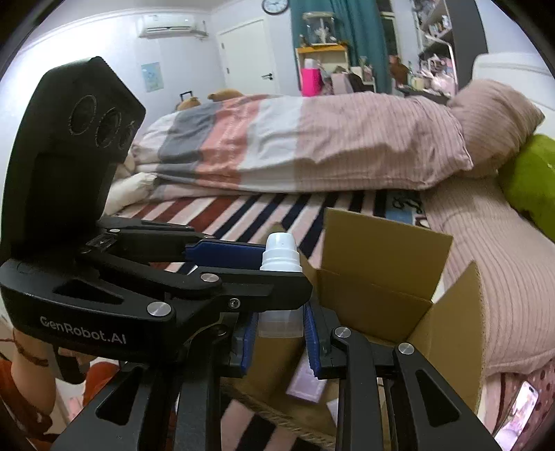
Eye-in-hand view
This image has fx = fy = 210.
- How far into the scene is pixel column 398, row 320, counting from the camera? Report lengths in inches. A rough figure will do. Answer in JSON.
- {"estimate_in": 8}
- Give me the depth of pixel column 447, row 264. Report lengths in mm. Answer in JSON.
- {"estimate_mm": 283}
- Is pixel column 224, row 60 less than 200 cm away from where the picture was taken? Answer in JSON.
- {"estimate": false}
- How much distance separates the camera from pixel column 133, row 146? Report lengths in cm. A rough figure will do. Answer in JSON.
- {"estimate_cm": 69}
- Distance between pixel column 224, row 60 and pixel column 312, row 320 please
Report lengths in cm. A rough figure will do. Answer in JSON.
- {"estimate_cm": 381}
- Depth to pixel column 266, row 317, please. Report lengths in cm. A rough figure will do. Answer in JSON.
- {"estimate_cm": 10}
